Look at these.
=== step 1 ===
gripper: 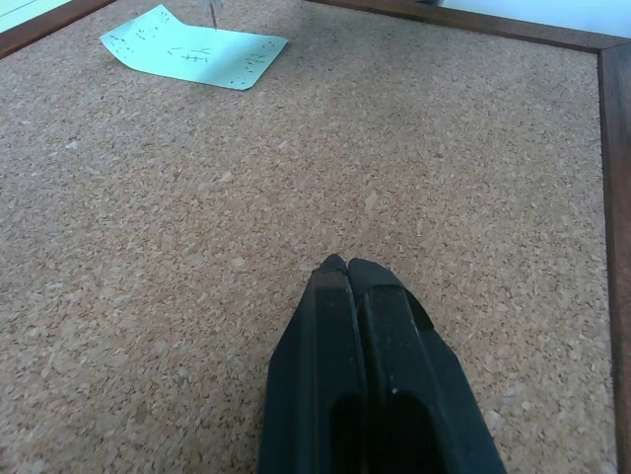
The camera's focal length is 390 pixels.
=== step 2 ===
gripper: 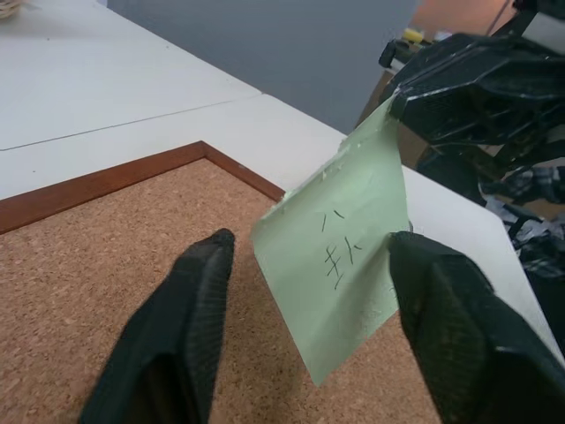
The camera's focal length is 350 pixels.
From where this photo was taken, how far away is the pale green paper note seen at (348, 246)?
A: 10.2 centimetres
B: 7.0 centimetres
A: 10.2 centimetres

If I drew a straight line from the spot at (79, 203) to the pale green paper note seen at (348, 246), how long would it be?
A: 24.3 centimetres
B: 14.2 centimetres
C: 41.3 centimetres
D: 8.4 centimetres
B: 14.2 centimetres

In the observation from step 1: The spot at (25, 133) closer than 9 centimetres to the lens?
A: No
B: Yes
A: No

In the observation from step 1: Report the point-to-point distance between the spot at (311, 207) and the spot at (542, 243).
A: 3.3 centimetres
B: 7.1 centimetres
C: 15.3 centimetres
B: 7.1 centimetres

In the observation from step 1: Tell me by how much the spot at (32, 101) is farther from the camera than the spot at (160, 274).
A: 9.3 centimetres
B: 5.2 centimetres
B: 5.2 centimetres

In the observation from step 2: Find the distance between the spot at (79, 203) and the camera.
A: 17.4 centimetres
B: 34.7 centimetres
A: 17.4 centimetres

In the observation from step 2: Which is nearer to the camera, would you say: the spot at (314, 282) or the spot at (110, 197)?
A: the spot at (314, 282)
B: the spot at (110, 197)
A: the spot at (314, 282)

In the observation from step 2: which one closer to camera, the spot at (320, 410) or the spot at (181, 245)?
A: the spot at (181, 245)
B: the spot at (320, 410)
B: the spot at (320, 410)

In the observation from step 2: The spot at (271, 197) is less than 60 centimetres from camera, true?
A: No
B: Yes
B: Yes

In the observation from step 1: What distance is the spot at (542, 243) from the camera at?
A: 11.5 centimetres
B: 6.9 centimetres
A: 11.5 centimetres

